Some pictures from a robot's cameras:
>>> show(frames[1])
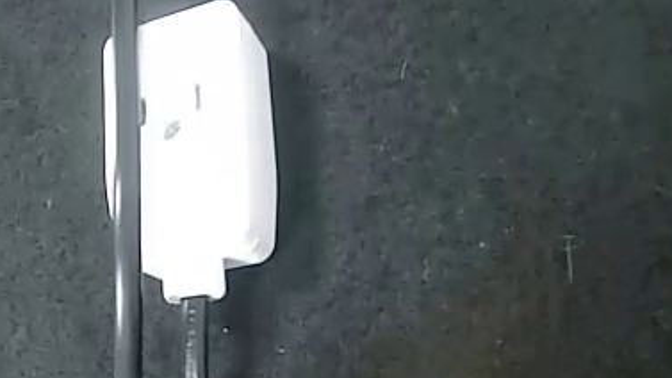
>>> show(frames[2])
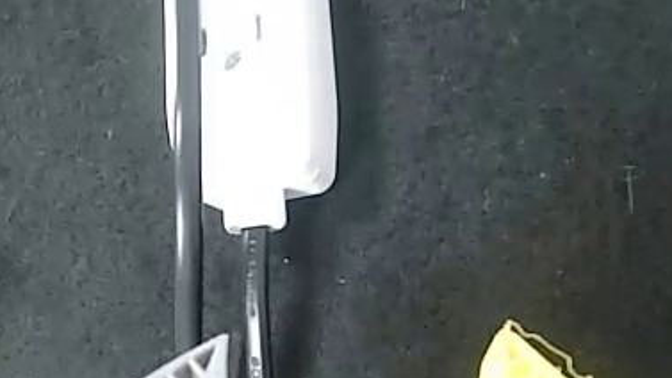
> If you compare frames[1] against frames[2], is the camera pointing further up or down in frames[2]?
down
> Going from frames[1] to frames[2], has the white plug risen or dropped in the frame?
risen
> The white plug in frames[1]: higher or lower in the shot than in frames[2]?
lower
